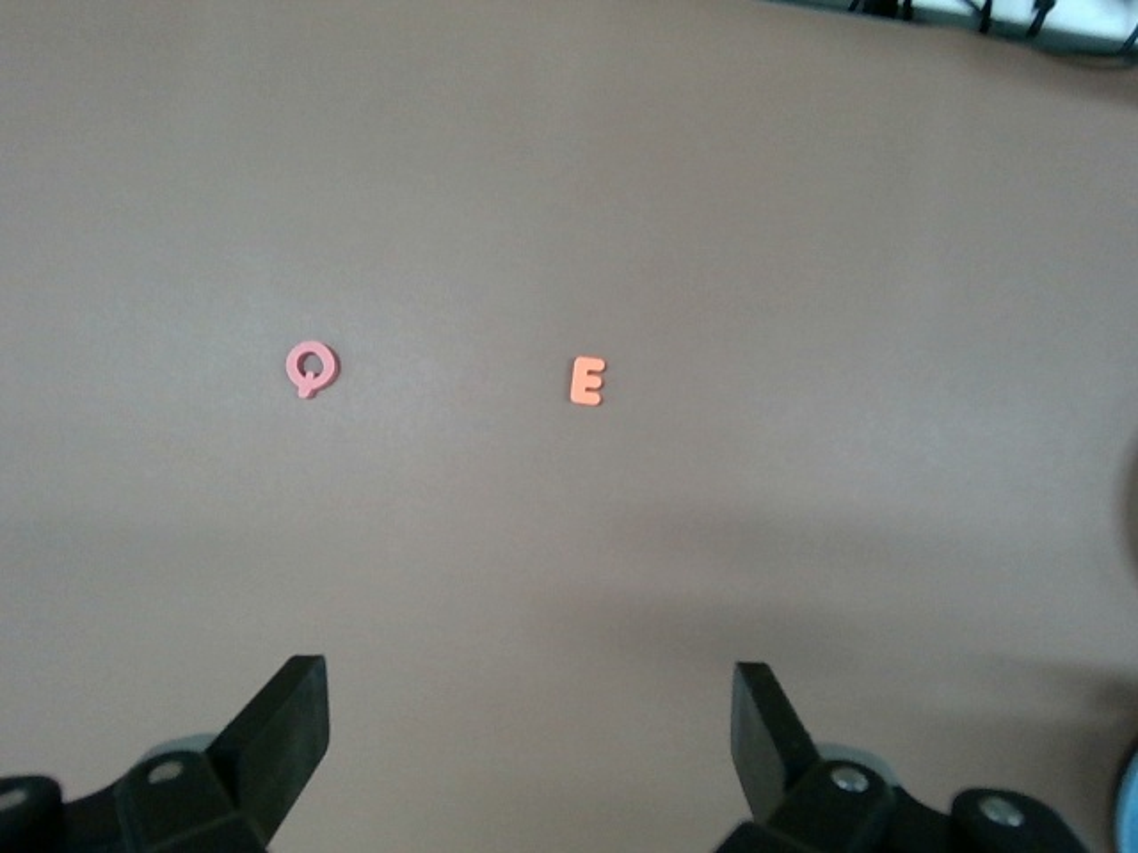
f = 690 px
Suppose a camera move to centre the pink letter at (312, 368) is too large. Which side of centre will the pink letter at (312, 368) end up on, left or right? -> right
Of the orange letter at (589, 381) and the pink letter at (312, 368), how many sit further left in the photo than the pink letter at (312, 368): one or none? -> none
